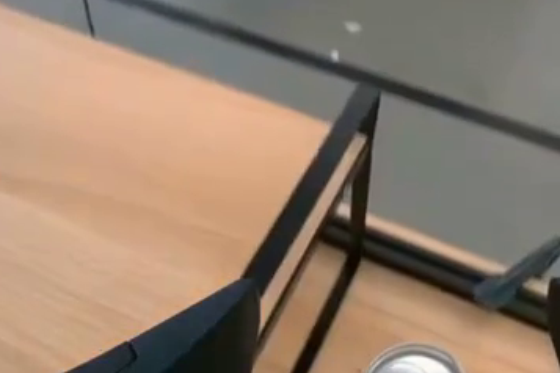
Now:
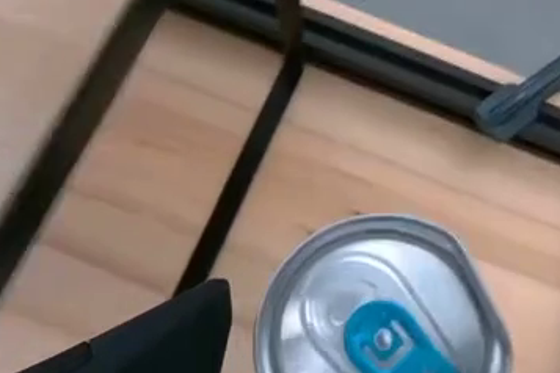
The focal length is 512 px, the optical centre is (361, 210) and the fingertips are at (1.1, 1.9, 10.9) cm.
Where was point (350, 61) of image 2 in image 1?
[391, 258]
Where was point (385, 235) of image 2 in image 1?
[416, 354]
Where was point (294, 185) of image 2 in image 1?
[353, 340]
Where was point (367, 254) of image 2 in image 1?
[408, 363]
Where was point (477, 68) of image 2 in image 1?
[477, 265]
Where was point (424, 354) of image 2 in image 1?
out of view
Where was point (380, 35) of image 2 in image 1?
[411, 243]
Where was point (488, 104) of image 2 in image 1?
[482, 286]
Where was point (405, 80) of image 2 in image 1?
[427, 271]
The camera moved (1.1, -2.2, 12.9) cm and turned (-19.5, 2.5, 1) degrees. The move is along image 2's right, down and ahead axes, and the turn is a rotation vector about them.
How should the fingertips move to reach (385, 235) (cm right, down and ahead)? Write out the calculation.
Same point in image 1: (416, 354)
Lens distortion: small
Without the rotation = (416, 354) rotated by (19.5, -2.5, -1) degrees = (393, 175)
Parallax in y = 175 − 235 = -60 px
Pixels from centre = 175 − 210 = -35 px
Depth = (focal length × move down − pixels from centre × move ahead) ÷ parallax = (512 × (-2.2) − (-35) × 12.9) ÷ (-60) = (-1126.4 − (-451.5)) ÷ (-60) = -674.9 ÷ (-60) = 11.2 cm
Right of the camera = (x − centre x) × depth ÷ focal length = (385 − 361) × 11.2 ÷ 512 = 0.5 cm
Down from the camera = (y − centre y) × depth ÷ focal length = (235 − 210) × 11.2 ÷ 512 = 0.5 cm
Offset = (right, down, depth) − fingertips = (0.5, 0.5, 11.2) − (1.1, 1.9, 10.9) = (-0.6, -1.4, 0.3) cm
If I closed now, would that point be between the fingertips? maybe
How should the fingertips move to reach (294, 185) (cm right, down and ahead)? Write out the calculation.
Same point in image 1: (353, 340)
Lens distortion: small
Without the rotation = (353, 340) rotated by (19.5, -2.5, -1) degrees = (332, 163)
Parallax in x = 332 − 294 = 38 px
Pixels from centre = 332 − 361 = -29 px
Depth = (focal length × move right − pixels from centre × move ahead) ÷ parallax = (512 × 1.1 − (-29) × 12.9) ÷ 38 = (563.2 − (-374.1)) ÷ 38 = 937.3 ÷ 38 = 24.7 cm
Right of the camera = (x − centre x) × depth ÷ focal length = (294 − 361) × 24.7 ÷ 512 = -3.2 cm
Down from the camera = (y − centre y) × depth ÷ focal length = (185 − 210) × 24.7 ÷ 512 = -1.2 cm
Offset = (right, down, depth) − fingertips = (-3.2, -1.2, 24.7) − (1.1, 1.9, 10.9) = (-4.3, -3.1, 13.8) cm
If I closed now, would that point be between the fingertips? no
